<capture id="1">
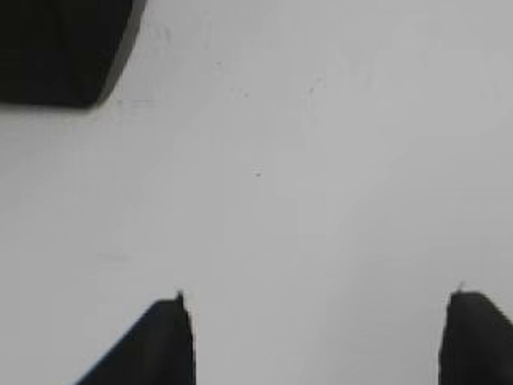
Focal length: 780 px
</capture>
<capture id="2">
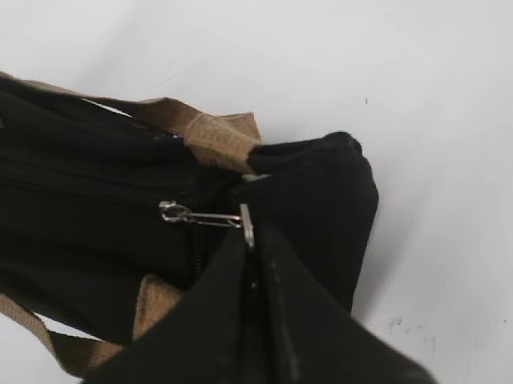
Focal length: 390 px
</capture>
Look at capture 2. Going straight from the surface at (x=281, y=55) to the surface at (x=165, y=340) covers 34 centimetres.
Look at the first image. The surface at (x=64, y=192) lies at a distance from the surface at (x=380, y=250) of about 16 centimetres.
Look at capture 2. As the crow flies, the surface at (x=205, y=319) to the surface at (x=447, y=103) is 31 centimetres.
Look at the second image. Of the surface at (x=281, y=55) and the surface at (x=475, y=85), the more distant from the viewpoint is the surface at (x=281, y=55).
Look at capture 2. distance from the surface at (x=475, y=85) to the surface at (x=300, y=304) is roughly 31 centimetres
